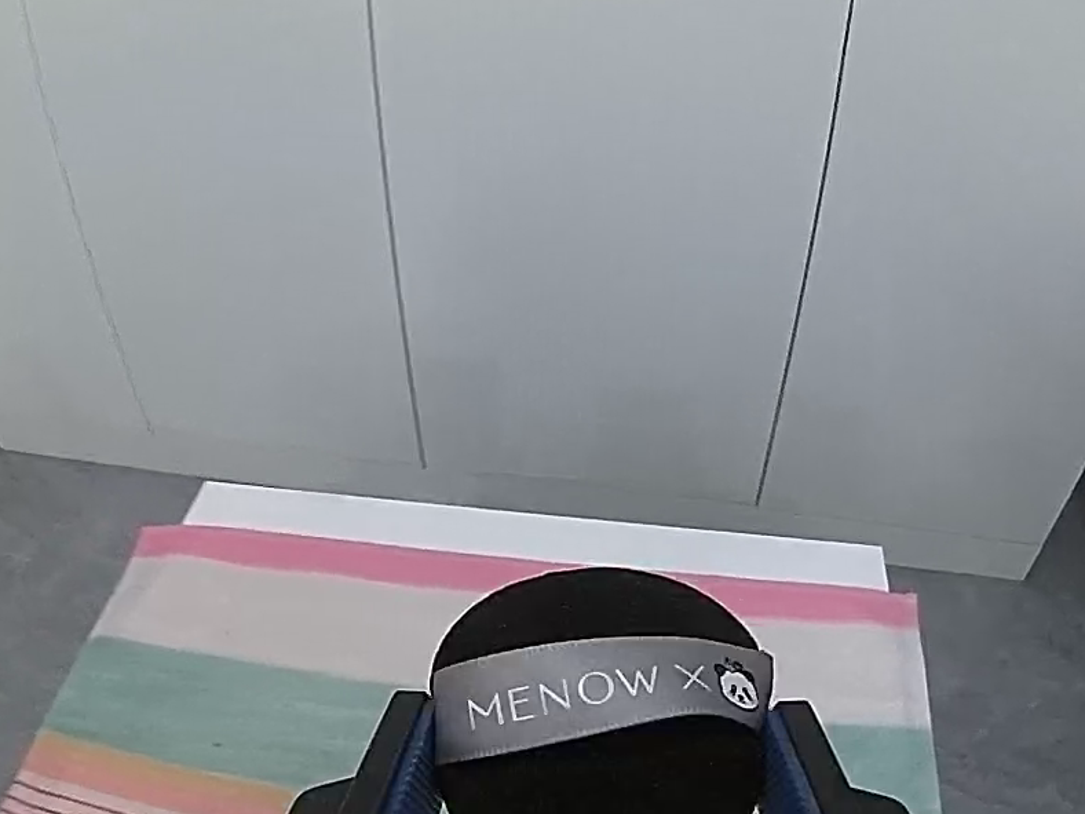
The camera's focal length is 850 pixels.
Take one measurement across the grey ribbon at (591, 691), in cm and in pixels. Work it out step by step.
True span ~ 5.0 cm
Endpoints: (435, 710), (772, 670)
Span in the image = sqrt((772 - 435)**2 + (710 - 670)**2) = 339 px
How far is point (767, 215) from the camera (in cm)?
83.6
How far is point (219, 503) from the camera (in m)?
0.632
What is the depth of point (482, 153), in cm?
83.0
